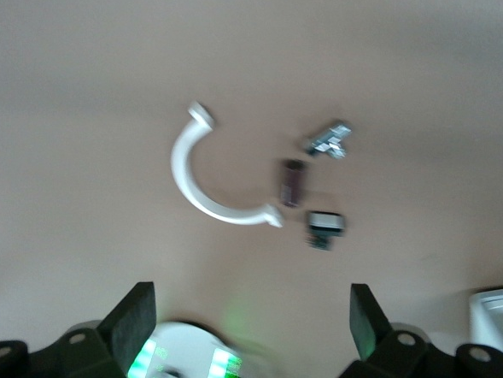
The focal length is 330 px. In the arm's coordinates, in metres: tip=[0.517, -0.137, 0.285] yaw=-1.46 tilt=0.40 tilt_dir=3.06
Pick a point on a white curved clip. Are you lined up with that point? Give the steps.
White curved clip: at (201, 125)
Spot straight below the gripper: (282, 119)
Offset right in the picture ≈ -0.100 m
Offset up in the picture ≈ -0.003 m
Picture right, in the arm's axes = (cos(yaw), sin(yaw)) = (cos(-1.46), sin(-1.46)) = (0.111, -0.994)
Picture up, in the arm's axes = (-sin(yaw), cos(yaw)) = (0.994, 0.111)
Move = offset right × picture right + offset up × picture up = -0.100 × (0.111, -0.994) + (-0.003) × (0.994, 0.111) = (-0.014, 0.099) m
Target = tip + move = (0.517, -0.137) + (-0.014, 0.099) = (0.503, -0.038) m
Length of the move = √((-0.014)² + 0.099²) = 0.100 m
Lined up (within 0.02 m)? 0.100 ≥ 0.02, so no
